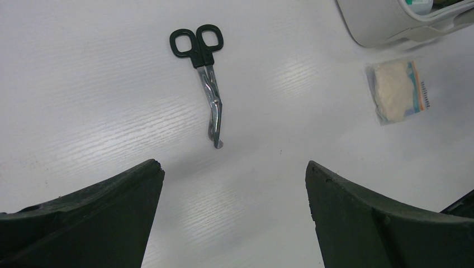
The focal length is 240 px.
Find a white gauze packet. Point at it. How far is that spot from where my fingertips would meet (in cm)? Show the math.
Where the fingertips would meet: pixel (232, 163), depth ≈ 14.9 cm
White gauze packet: pixel (396, 84), depth ≈ 36.4 cm
Forward = object depth - fingertip depth = 36.4 - 14.9 = 21.5 cm
Right of the fingertips ≈ 24.0 cm
Down from the fingertips ≈ -9.7 cm
Straight-line distance = √(forward² + right² + down²) = √(21.5² + 24.0² + (-9.7)²) = 33.7 cm
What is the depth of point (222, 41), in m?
0.29
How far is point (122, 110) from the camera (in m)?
0.26
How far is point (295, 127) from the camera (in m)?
0.32
